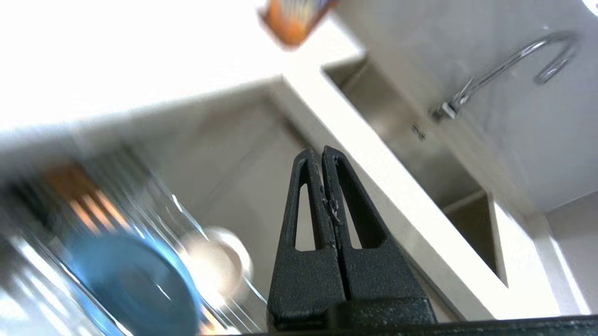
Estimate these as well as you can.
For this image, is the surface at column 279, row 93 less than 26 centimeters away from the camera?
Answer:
no
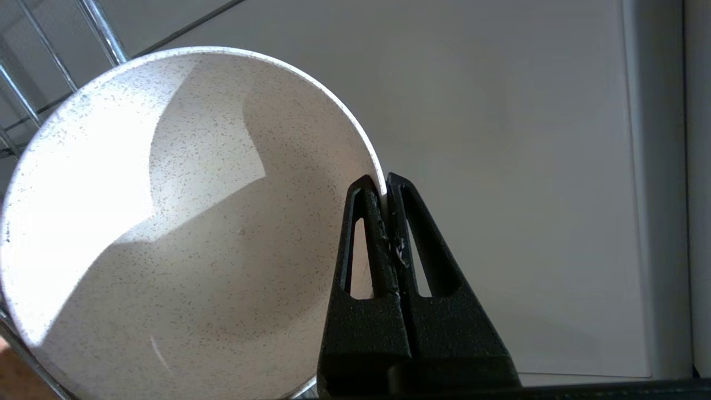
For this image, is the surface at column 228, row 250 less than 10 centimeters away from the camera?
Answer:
no
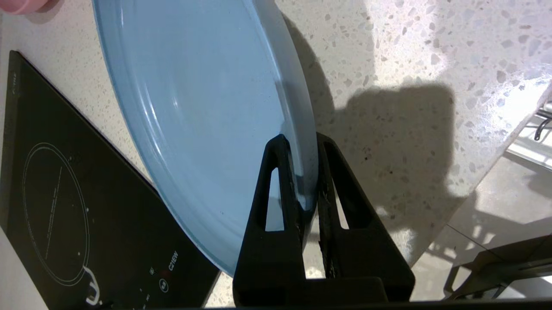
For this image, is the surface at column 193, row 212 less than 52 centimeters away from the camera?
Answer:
yes
